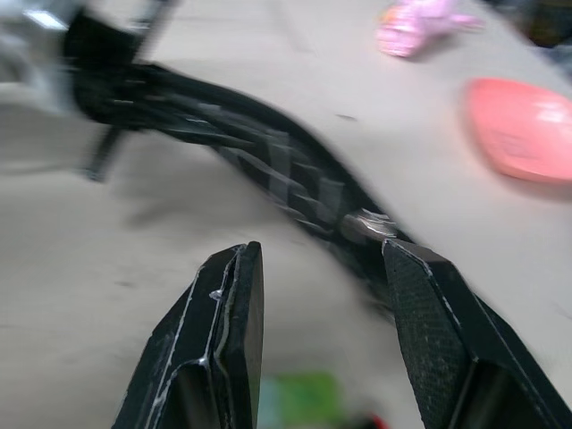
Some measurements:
The distance between the lens and the surface at column 23, row 63 is 0.18 m.
The distance of the surface at column 108, row 121 from the surface at column 451, row 357 is about 0.21 m.
A straight line from the surface at column 413, row 347 to the surface at column 23, row 26 would be 0.21 m long.
Of the surface at column 23, row 26 and the surface at column 468, row 392, nearest the camera position is the surface at column 468, row 392.
Between the surface at column 108, row 121 and the surface at column 451, row 357, the object deeper in the scene is the surface at column 108, row 121.
The z-distance from the camera to the surface at column 463, row 381 is 0.06 m.
The estimated depth of the surface at column 413, row 347 from the camera is 0.08 m.
As the crow flies, the surface at column 23, row 63 to the surface at column 468, row 392 is 0.23 m.
